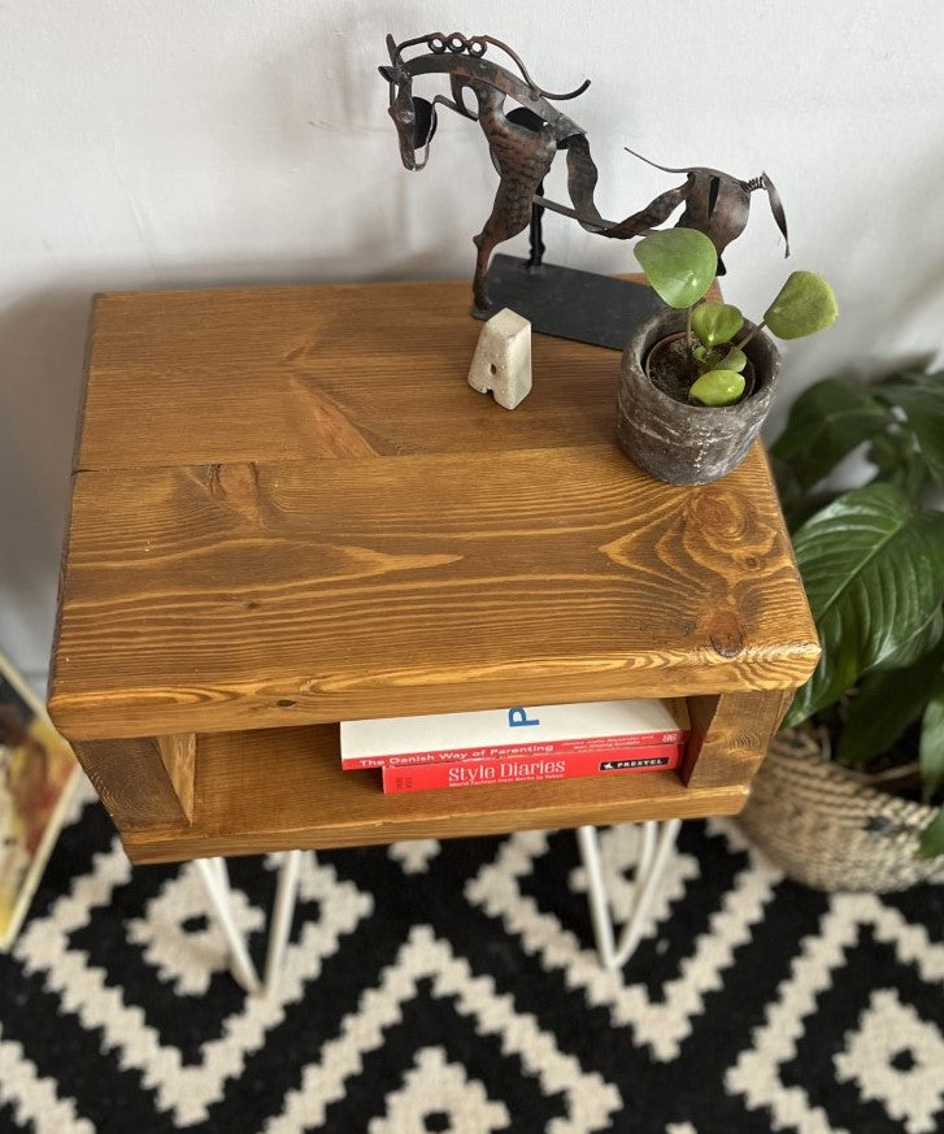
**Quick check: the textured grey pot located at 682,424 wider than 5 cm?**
Yes

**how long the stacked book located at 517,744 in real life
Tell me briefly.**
I'd say 21.2 cm.

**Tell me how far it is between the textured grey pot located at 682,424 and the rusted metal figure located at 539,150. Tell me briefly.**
Roughly 17.5 cm.

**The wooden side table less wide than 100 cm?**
Yes

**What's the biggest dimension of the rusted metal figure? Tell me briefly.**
Maybe 24.9 cm.

